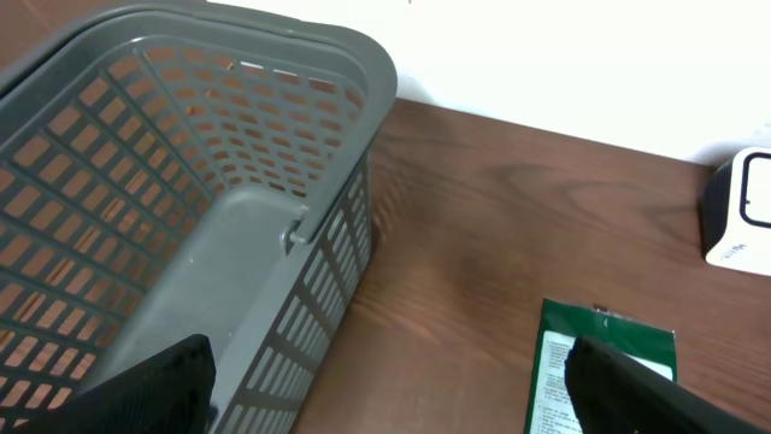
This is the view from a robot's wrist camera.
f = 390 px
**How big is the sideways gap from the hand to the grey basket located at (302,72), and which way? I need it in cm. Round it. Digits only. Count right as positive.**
-7

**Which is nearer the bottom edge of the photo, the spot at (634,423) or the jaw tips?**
the spot at (634,423)

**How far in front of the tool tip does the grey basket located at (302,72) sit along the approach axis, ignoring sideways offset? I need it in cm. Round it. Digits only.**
27

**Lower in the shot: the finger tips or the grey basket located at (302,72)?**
the finger tips

